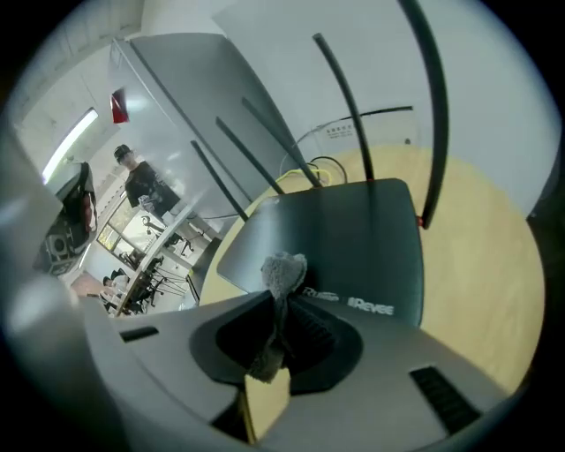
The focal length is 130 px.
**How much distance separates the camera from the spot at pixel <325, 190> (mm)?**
190 mm from the camera.

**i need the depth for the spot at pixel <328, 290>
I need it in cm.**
That's 10.1 cm.

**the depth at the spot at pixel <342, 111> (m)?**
Around 0.298 m.

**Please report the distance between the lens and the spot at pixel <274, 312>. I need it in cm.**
Its depth is about 9.7 cm.

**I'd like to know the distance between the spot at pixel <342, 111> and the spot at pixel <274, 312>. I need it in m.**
Somewhere around 0.489 m.

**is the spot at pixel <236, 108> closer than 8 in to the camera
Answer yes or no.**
no

